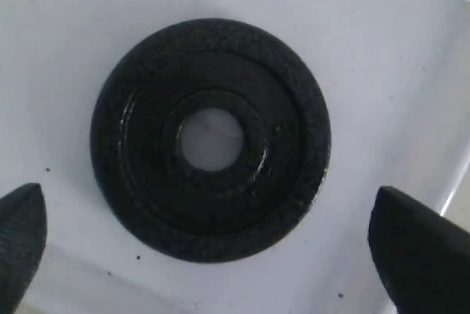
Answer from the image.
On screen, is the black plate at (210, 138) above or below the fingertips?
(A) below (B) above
(B) above
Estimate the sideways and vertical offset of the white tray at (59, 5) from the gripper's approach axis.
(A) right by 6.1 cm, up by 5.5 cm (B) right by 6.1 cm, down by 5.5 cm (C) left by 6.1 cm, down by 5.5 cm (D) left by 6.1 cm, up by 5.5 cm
(D) left by 6.1 cm, up by 5.5 cm
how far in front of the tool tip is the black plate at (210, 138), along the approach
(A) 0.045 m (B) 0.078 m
(A) 0.045 m
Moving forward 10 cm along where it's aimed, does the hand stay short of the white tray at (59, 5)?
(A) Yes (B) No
(B) No
